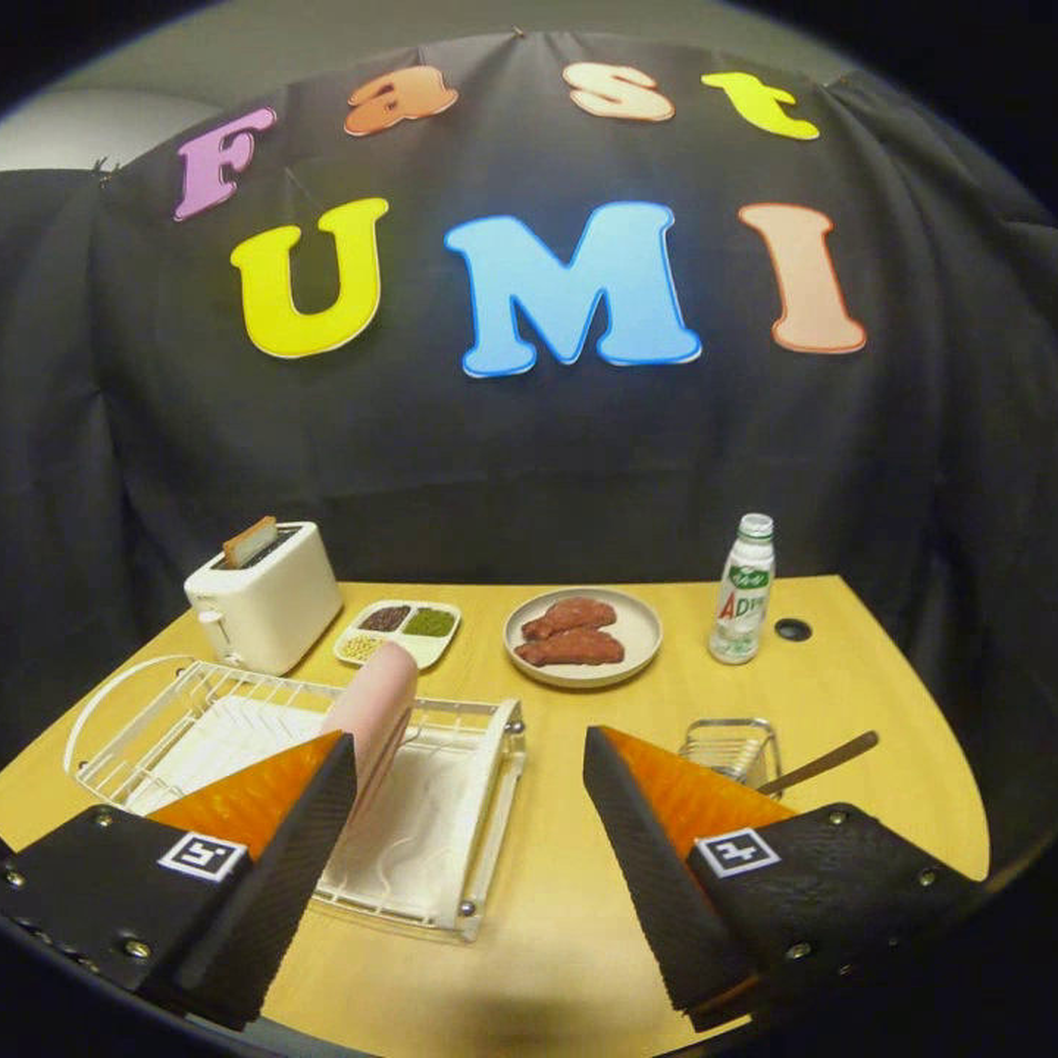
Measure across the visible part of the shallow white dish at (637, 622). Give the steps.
Actual span ≈ 18.6 cm
Edges: (503, 637), (660, 637)
Apparent span = 660 - 503 = 157 px
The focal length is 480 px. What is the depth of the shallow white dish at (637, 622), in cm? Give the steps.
Distance from the camera = focal length · actual span / apparent span = 480 · 18.6 / 157 = 56.9 cm
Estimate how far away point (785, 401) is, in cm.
58.0
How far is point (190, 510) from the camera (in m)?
0.815
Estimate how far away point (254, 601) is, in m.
0.516
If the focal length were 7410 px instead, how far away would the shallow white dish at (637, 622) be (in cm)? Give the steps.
Distance from the camera = focal length · actual span / apparent span = 7410 · 18.6 / 157 = 877.9 cm
